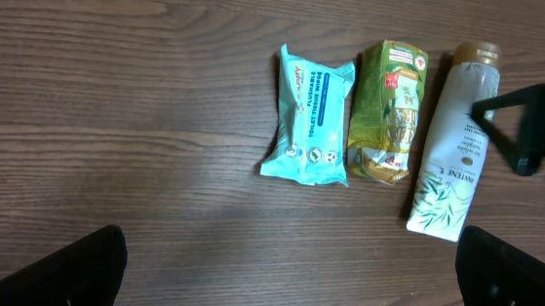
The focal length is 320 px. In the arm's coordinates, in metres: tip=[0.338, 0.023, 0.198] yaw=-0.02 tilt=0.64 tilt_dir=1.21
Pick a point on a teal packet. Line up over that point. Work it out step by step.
Teal packet: pixel (305, 160)
Going straight down, the gripper lands at: (229, 199)
Error right in the picture ≈ 0.063 m
Error up in the picture ≈ 0.036 m
Picture right, in the arm's axes = (cos(yaw), sin(yaw)) = (cos(-0.02), sin(-0.02)) = (1.000, -0.020)
Picture up, in the arm's axes = (-sin(yaw), cos(yaw)) = (0.020, 1.000)
Move = error right * picture right + error up * picture up = 0.063 * (1.000, -0.020) + 0.036 * (0.020, 1.000) = (0.064, 0.035) m
Target = tip + move = (0.338, 0.023) + (0.064, 0.035) = (0.402, 0.058) m
Distance to move = sqrt(0.064^2 + 0.035^2) = 0.073 m
Lined up before moving (within 0.02 m)? 0.073 >= 0.02, so no
